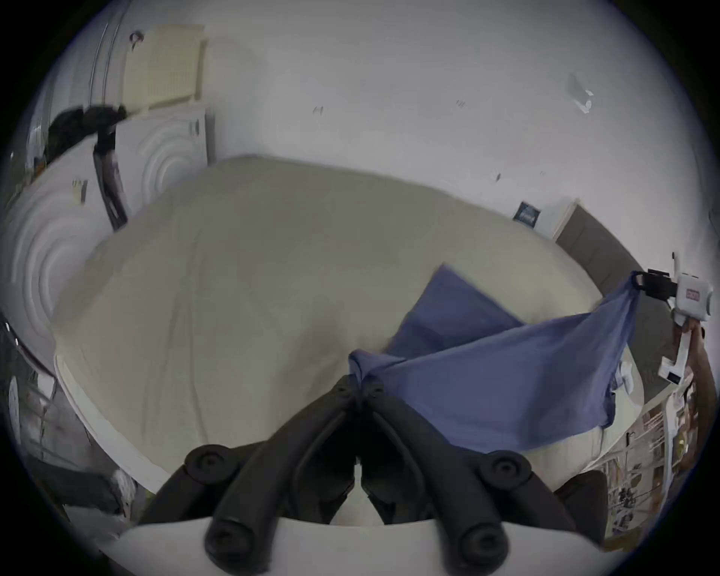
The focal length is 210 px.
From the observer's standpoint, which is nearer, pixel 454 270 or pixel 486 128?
pixel 454 270

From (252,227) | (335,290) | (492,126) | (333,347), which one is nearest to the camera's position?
(333,347)

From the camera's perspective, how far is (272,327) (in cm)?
29.1

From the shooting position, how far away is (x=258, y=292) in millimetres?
325

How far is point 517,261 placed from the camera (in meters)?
0.609

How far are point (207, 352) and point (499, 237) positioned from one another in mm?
961

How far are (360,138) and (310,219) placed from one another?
0.663 metres

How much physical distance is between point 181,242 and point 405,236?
0.553 metres

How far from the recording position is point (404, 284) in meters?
0.400

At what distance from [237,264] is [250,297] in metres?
0.091

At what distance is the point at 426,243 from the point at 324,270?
29.2 cm

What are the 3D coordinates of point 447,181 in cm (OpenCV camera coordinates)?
(45.1, -55.9, 95.7)

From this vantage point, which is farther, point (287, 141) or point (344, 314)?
point (287, 141)

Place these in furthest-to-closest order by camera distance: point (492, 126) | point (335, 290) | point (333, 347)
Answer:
point (492, 126) → point (335, 290) → point (333, 347)

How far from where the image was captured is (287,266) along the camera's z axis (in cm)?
37.5

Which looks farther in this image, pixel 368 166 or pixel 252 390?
pixel 368 166

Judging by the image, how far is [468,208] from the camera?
887 millimetres

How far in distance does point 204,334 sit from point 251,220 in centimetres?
30.9

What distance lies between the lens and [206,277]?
12.64 inches

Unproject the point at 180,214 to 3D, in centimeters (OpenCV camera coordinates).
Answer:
(-51.1, -21.0, 43.6)

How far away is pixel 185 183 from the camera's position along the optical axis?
0.578 m

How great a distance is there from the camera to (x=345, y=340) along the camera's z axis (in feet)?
0.984

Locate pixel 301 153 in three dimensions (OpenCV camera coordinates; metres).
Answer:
(-0.304, -0.691, 0.922)
